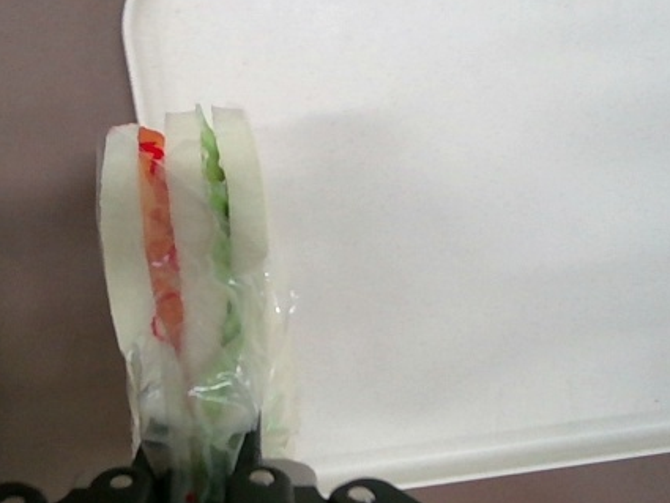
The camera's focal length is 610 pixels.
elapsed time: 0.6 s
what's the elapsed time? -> 0.6 s
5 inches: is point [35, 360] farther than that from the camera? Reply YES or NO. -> YES
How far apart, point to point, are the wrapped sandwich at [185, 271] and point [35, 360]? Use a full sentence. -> The direct distance between the wrapped sandwich at [185, 271] and point [35, 360] works out to 7.4 inches.
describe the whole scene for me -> A black gripper at the bottom edge is at a sandwich in clear plastic wrap, with white bread and red and green filling layers. The sandwich is near the left side of a white tray with a raised rim. The tray sits on a plain brownish surface.
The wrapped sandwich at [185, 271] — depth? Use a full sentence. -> In this image, the depth of the wrapped sandwich at [185, 271] is roughly 5.7 inches.
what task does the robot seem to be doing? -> Picking or placing a wrapped sandwich
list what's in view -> A wrapped sandwich, a white tray, a brown surface and black gripper fingers.
